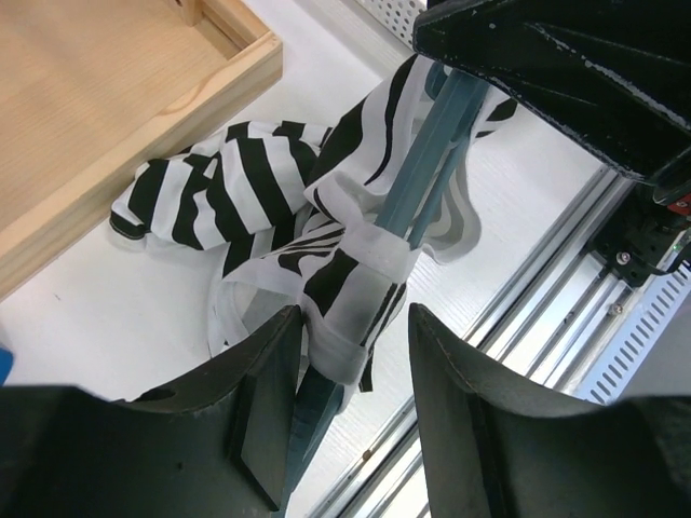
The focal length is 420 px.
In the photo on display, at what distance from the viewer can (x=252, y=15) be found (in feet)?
1.217

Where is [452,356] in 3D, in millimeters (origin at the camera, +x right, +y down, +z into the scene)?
(23, 22, 97)

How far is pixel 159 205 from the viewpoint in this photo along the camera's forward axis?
334mm

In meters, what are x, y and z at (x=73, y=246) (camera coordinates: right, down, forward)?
(-0.238, -0.011, 0.358)

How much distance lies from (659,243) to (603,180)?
0.087 metres

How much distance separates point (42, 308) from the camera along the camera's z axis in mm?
345

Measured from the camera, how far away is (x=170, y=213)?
337 mm

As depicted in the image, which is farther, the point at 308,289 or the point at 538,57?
the point at 308,289

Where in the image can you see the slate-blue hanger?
(428, 161)

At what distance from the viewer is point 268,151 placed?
32.0 cm

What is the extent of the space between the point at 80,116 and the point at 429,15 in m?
0.375

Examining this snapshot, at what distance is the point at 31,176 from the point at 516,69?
40.3cm

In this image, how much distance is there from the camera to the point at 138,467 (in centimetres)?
4.7

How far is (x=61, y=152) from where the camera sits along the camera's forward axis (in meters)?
0.367

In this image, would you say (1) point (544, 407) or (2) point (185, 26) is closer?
(1) point (544, 407)

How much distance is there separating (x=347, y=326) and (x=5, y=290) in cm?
34.4

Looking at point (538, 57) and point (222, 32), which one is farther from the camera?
point (222, 32)

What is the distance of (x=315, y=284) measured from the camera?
13.7 cm
